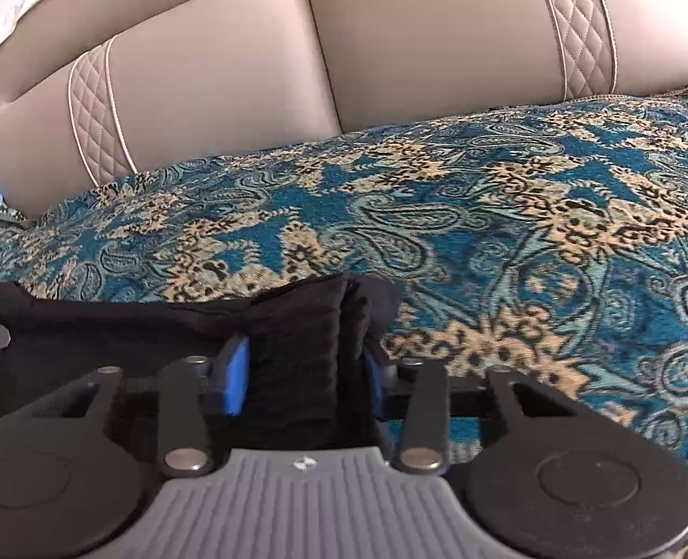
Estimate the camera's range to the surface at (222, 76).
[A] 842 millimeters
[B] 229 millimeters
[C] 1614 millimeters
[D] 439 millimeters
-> [D]
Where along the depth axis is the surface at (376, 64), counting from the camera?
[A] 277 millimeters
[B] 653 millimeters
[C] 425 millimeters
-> [C]
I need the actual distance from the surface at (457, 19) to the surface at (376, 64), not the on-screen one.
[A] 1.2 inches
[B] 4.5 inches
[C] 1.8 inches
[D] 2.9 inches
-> [B]
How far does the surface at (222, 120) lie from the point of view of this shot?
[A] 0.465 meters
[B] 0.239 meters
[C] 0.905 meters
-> [A]
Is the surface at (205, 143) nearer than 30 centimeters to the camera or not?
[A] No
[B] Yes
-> [A]
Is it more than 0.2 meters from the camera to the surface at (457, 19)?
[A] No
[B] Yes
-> [B]
